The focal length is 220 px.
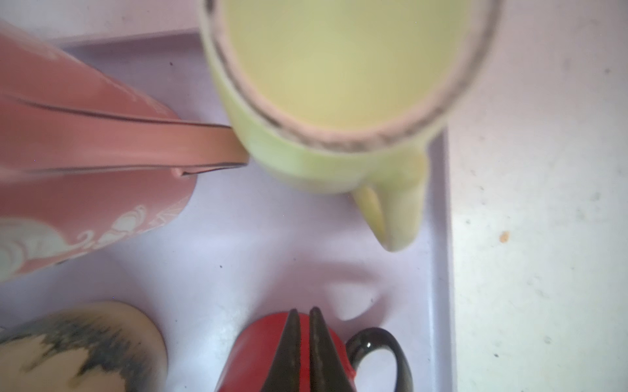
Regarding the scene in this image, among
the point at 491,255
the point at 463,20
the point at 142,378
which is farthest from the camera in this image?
the point at 491,255

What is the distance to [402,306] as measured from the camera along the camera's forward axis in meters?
0.15

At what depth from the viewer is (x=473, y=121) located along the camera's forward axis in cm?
14.3

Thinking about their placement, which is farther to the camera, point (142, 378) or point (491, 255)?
point (491, 255)

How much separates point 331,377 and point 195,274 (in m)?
0.12

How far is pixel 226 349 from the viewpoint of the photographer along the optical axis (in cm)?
15.7

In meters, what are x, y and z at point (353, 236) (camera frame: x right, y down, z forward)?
(0.035, 0.026, 0.148)

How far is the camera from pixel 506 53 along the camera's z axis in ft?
0.46

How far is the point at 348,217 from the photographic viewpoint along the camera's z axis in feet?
0.48

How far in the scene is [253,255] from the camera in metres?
0.15

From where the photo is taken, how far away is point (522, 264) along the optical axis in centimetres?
14.9

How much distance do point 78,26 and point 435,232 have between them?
0.27 meters

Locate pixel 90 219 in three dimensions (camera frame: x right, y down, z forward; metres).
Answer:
(-0.076, 0.008, 0.079)

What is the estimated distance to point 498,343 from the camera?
15.4 cm

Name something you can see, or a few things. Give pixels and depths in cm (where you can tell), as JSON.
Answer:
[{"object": "red mug", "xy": [262, 346]}, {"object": "green mug", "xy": [339, 68], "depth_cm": 4.2}]

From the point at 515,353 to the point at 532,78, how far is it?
0.575 feet

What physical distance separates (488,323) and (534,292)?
36 millimetres

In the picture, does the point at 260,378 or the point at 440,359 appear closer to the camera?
the point at 260,378
